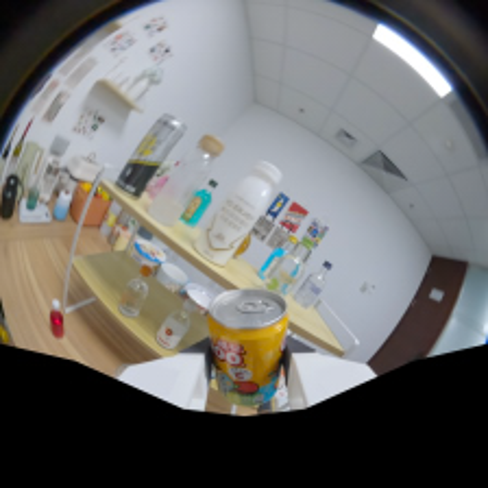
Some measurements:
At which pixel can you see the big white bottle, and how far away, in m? (242, 212), 0.230 m
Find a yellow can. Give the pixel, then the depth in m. (249, 347), 0.088 m
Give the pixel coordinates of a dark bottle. (151, 155)
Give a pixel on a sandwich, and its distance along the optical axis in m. not in frame
